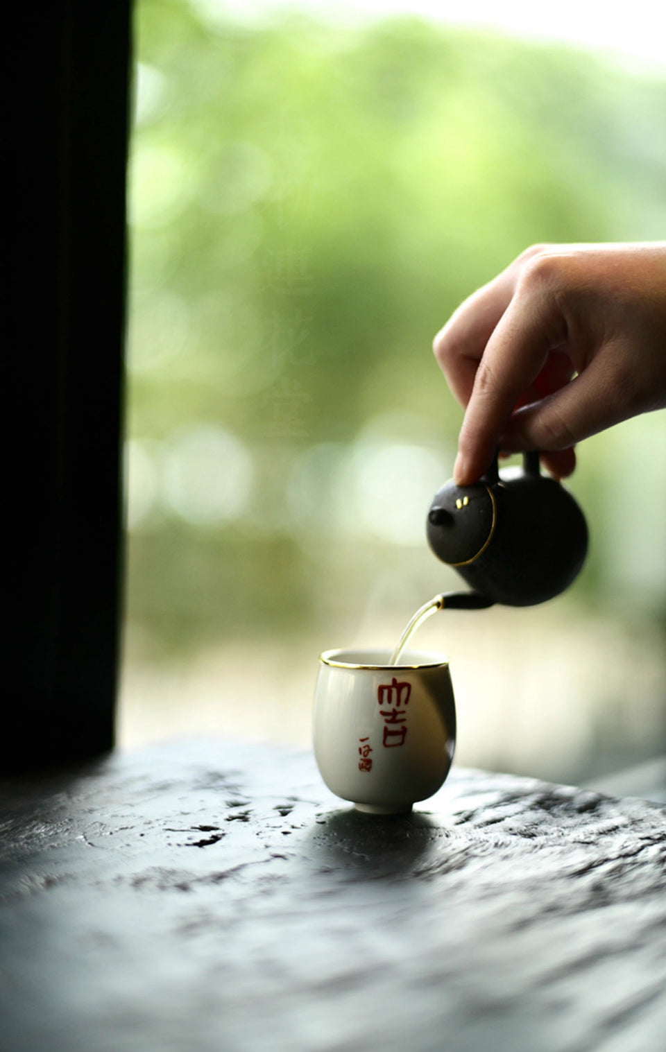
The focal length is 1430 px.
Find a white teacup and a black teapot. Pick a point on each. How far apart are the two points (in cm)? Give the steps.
White teacup: pixel (383, 727), depth ≈ 55.5 cm
Black teapot: pixel (509, 535), depth ≈ 56.5 cm
Gap across the image ≈ 9.0 cm
Depth gap = 56.5 - 55.5 = 1.0 cm
Distance = √(gap across the image² + depth gap²) = √(9.0² + 1.0²) = 9.1 cm
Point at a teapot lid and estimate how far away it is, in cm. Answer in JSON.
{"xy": [462, 522], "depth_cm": 56.9}
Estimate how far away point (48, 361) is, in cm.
67.8
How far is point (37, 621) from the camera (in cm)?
68.3
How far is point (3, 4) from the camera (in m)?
0.65
